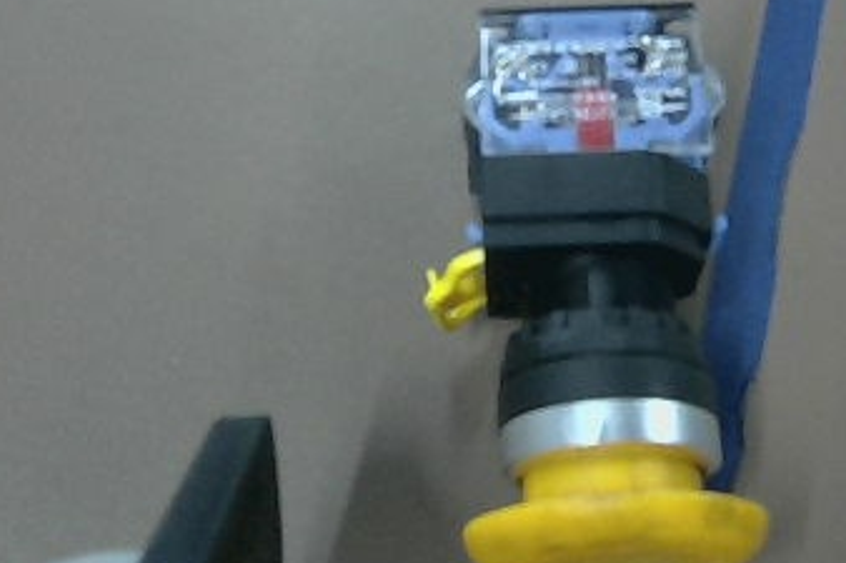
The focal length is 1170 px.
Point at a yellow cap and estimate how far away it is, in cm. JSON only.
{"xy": [624, 516], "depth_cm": 13.6}
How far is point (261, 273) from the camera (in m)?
0.185
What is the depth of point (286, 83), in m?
0.199
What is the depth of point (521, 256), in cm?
15.8
